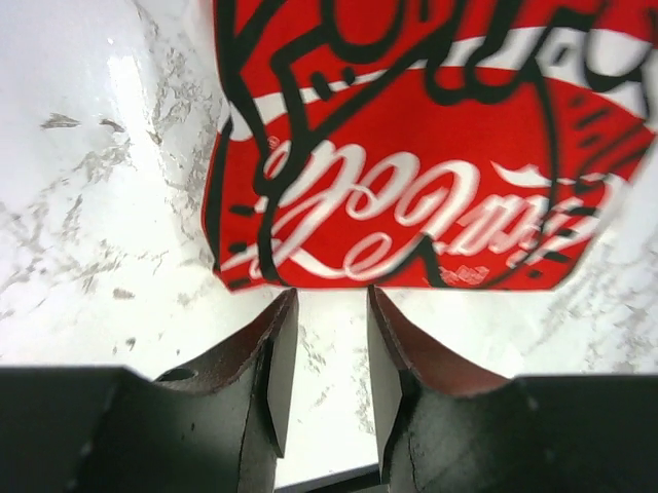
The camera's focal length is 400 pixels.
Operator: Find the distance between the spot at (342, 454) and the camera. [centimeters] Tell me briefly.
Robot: The camera is 33.8 centimeters from the spot at (342, 454).
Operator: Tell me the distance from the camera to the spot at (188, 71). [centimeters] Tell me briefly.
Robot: Roughly 17.5 centimeters.
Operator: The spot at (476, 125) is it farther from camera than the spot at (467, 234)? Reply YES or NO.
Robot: NO
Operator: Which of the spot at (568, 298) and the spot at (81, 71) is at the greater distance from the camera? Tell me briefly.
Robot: The spot at (568, 298), by depth.
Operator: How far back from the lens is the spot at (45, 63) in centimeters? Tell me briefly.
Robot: Looks like 16.0 centimeters.
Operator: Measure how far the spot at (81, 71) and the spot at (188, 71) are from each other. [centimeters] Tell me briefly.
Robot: Roughly 4.2 centimeters.
